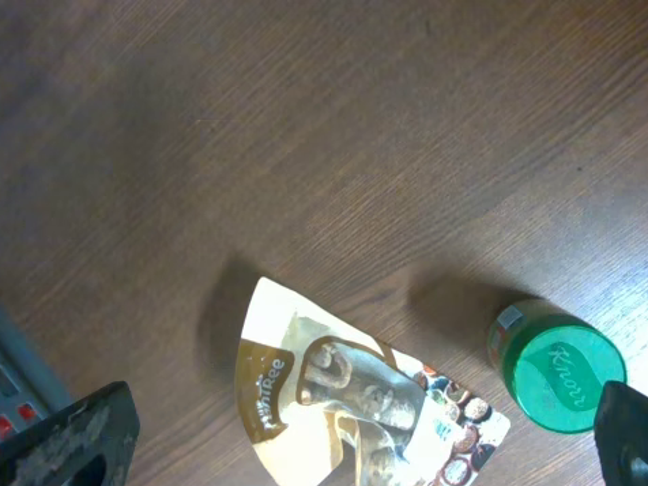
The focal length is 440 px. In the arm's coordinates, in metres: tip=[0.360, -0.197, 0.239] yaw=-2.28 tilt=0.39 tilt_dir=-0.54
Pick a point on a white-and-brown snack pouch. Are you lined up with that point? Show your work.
White-and-brown snack pouch: pixel (346, 395)
Where the gripper would land: (394, 273)
Offset right in the picture ≈ -0.033 m
Offset up in the picture ≈ -0.083 m
Picture right, in the arm's axes = (cos(yaw), sin(yaw)) = (cos(-2.28), sin(-2.28)) = (-0.651, -0.759)
Picture up, in the arm's axes = (-sin(yaw), cos(yaw)) = (0.759, -0.651)
Move = offset right * picture right + offset up * picture up = -0.033 * (-0.651, -0.759) + (-0.083) * (0.759, -0.651) = (-0.042, 0.079) m
Target = tip + move = (0.360, -0.197) + (-0.042, 0.079) = (0.318, -0.118) m
Length of the move = sqrt((-0.042)^2 + 0.079^2) = 0.089 m
Lined up (within 0.02 m)? 0.089 >= 0.02, so no
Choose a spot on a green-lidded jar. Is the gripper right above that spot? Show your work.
Green-lidded jar: pixel (561, 370)
Where the gripper would land: (394, 273)
Offset right in the picture ≈ 0.099 m
Offset up in the picture ≈ -0.046 m
Picture right, in the arm's axes = (cos(yaw), sin(yaw)) = (cos(-2.28), sin(-2.28)) = (-0.651, -0.759)
Picture up, in the arm's axes = (-sin(yaw), cos(yaw)) = (0.759, -0.651)
Move = offset right * picture right + offset up * picture up = 0.099 * (-0.651, -0.759) + (-0.046) * (0.759, -0.651) = (-0.099, -0.045) m
Target = tip + move = (0.360, -0.197) + (-0.099, -0.045) = (0.261, -0.242) m
Length of the move = sqrt((-0.099)^2 + (-0.045)^2) = 0.109 m
Lined up (within 0.02 m)? 0.109 >= 0.02, so no
